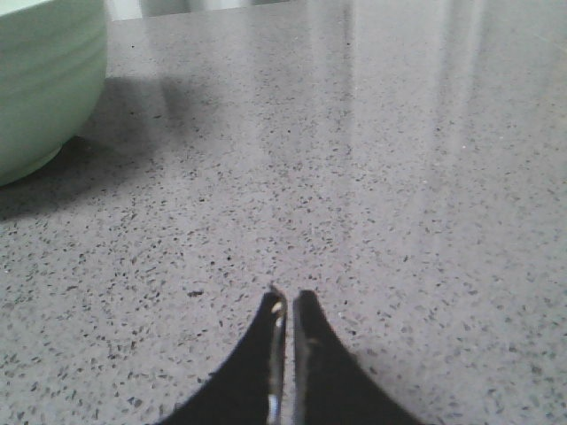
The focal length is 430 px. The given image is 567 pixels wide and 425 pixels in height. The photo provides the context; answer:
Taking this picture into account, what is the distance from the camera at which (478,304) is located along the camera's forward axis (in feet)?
0.545

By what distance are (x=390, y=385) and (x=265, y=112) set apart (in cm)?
21.7

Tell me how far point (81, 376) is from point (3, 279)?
0.074m

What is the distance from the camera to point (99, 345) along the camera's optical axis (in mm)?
163

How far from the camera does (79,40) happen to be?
0.727ft

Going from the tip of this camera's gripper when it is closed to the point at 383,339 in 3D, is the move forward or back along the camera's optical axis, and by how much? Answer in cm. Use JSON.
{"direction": "forward", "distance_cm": 4.0}

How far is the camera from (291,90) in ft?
1.123

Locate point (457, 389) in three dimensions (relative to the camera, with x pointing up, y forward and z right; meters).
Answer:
(-0.060, 0.141, 0.055)

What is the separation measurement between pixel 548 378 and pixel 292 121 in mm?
210

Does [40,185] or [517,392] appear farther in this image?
[40,185]

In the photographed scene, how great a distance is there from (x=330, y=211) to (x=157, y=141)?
0.139 meters

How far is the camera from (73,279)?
193mm

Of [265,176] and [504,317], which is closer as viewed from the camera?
[504,317]

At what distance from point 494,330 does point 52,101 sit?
0.225 meters

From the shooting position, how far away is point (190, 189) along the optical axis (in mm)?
242

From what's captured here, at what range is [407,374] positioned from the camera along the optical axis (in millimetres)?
146

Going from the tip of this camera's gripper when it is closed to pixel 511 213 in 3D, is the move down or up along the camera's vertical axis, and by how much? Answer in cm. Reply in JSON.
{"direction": "up", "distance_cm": 2.7}

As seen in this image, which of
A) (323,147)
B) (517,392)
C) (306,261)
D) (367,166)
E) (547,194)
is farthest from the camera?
(323,147)

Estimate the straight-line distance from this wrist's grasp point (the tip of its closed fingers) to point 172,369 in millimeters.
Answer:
61

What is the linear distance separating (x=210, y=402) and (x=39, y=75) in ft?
0.645

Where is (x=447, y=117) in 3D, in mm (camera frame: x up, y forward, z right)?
(57, 286, 105)

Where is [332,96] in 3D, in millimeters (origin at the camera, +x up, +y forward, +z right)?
(81, 327, 34)

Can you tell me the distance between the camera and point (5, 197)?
24.8cm

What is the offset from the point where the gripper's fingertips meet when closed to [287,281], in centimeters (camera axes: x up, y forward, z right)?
(-0.1, 6.5, -0.1)

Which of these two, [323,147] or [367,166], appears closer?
[367,166]

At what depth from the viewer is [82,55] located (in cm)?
22.8

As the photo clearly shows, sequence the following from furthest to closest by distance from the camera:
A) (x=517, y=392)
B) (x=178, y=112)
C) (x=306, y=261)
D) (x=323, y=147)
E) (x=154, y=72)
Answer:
(x=154, y=72) > (x=178, y=112) > (x=323, y=147) > (x=306, y=261) > (x=517, y=392)
